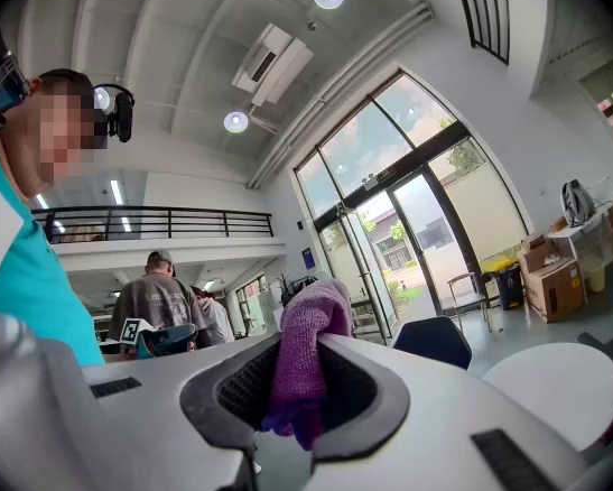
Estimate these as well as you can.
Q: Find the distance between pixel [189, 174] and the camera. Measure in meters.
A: 3.64 m.
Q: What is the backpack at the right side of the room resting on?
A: The backpack is on a white table.
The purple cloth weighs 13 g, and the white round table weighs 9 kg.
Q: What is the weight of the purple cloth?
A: 13 g
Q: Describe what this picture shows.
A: A gripper holds a purple cloth in a bright, high-ceilinged room with tall glass doors, a balcony, and several people on the left.
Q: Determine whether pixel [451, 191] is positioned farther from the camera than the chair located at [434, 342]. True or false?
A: True.
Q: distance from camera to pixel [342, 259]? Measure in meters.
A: 3.71 m.
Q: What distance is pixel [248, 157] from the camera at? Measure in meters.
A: 5.08 m.
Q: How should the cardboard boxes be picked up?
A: With both hands, supporting the bottom.
